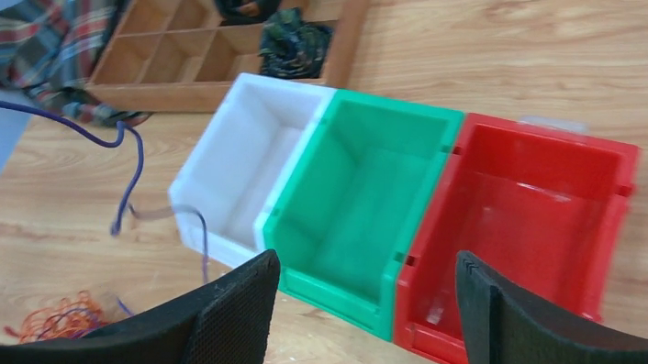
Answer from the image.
Question: Does the red bin at (529, 205) lie within pixel columns 0 to width / 2?
Answer: No.

Question: To centre the red bin at (529, 205) in view, should the wrist camera pan right or left?
Answer: Right.

